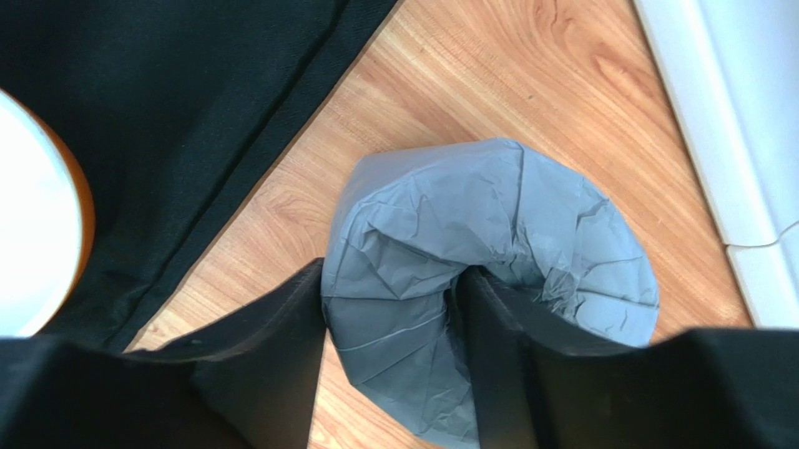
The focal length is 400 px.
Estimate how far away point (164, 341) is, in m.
0.216
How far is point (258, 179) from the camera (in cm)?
20.7
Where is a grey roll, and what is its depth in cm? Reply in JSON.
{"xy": [506, 215], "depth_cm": 11.6}
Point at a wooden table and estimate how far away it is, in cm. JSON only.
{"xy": [525, 66], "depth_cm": 23.4}
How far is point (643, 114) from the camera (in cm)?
25.2
